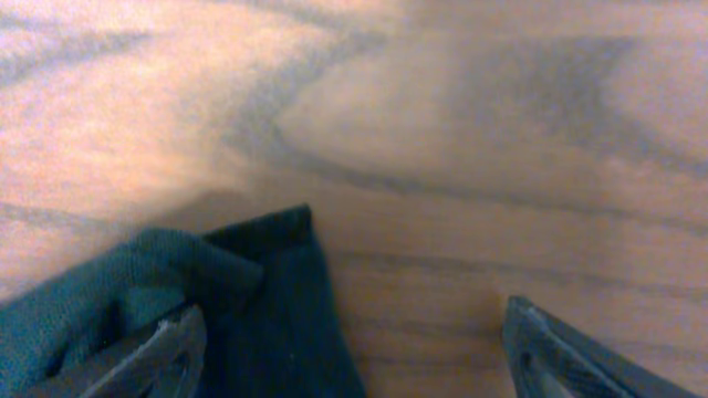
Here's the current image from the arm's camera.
### What's the camera depth reading for the point at [115, 322]?
9.7 centimeters

### how far away is the point at [342, 379] from the camera in this shot
9.7 centimeters

### Guess how far the point at [528, 165] is from the lens.
10.5 centimeters

### I want to know how far the point at [570, 253] is from the camera.
10.1 centimeters

### The point at [181, 314] closer than 6 centimeters to the lens? Reply YES or NO.
NO

